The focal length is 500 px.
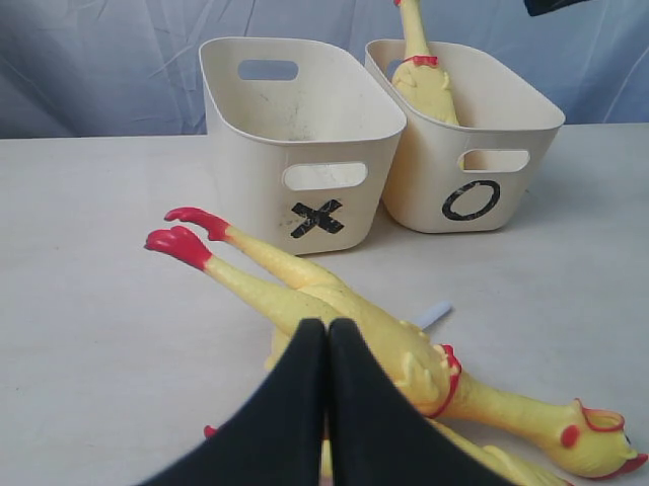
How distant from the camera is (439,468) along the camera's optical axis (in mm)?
62

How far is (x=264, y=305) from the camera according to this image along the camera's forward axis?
30.2 centimetres

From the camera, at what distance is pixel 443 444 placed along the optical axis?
0.069 meters

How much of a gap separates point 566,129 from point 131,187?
72.2cm

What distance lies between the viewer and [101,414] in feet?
1.197

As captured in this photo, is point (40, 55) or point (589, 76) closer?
point (40, 55)

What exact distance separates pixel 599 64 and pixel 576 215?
1.625 feet

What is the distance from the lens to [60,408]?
0.364 m

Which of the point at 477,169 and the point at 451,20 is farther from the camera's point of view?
the point at 451,20

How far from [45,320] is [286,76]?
439mm

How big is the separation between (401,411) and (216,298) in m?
0.405

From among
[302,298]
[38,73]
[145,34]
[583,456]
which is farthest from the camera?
[38,73]

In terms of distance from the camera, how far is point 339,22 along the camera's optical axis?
2.544ft

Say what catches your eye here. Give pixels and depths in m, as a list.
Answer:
- long-necked chicken (365,315): 0.325 m

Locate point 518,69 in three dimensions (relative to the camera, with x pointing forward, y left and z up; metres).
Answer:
(0.947, -0.367, 0.284)

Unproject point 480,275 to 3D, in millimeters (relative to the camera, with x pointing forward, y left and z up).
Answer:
(540, -169, -60)

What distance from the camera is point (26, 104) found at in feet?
2.795

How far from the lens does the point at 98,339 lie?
412 millimetres
